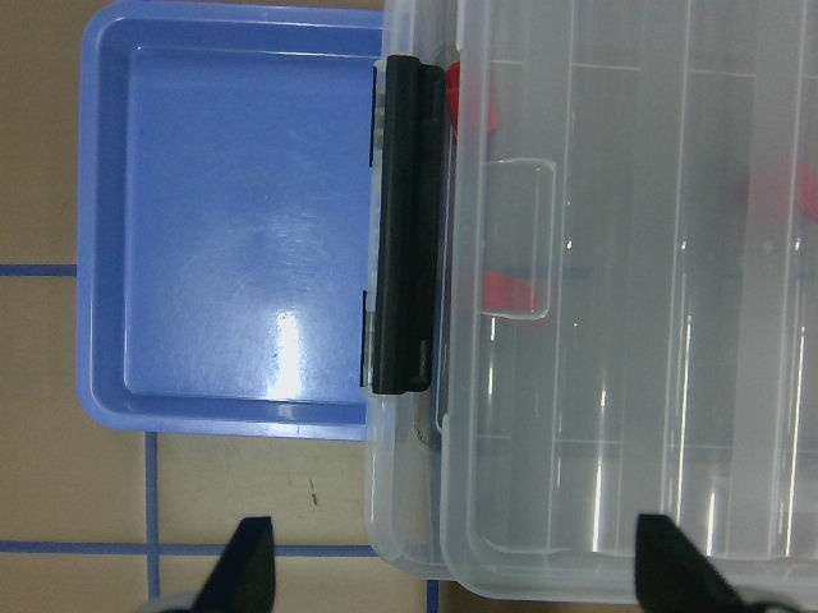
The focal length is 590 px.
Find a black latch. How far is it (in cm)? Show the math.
Pixel: (416, 90)
Edges: (400, 392), (418, 60)
Size in the image = sqrt((418 - 400)**2 + (392 - 60)**2) = 332 px
Real size ~ 17.8 cm
Distance from the camera = focal length * real size / size in the image = 590 * 17.8 / 332 = 31.6 cm
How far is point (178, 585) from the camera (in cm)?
50.7
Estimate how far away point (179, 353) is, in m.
0.494
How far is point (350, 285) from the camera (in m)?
0.491
